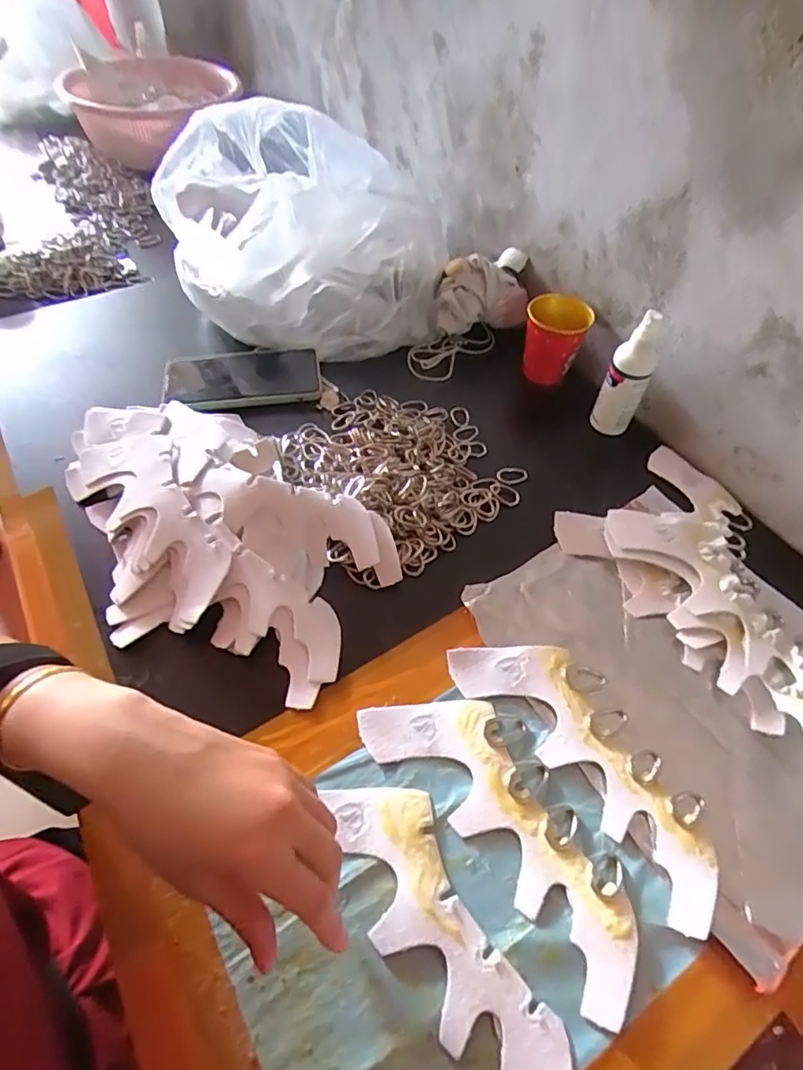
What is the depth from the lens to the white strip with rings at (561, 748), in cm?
39.6
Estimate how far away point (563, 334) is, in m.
0.595
